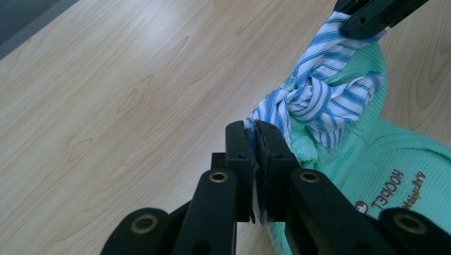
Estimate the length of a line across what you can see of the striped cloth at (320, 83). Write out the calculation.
True size ≈ 4.2 cm
Edge pixels: (297, 64), (358, 115)
Size in the image = sqrt((358 - 297)^2 + (115 - 64)^2) = 80 px
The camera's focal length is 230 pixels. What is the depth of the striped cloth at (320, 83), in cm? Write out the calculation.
Distance from the camera = focal length * true size / size in the image = 230 * 4.2 / 80 = 12.1 cm
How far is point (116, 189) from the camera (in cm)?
22.2
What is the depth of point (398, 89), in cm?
25.1
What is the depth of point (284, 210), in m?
0.078
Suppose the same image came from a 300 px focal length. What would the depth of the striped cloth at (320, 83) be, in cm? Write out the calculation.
Distance from the camera = focal length * true size / size in the image = 300 * 4.2 / 80 = 15.8 cm
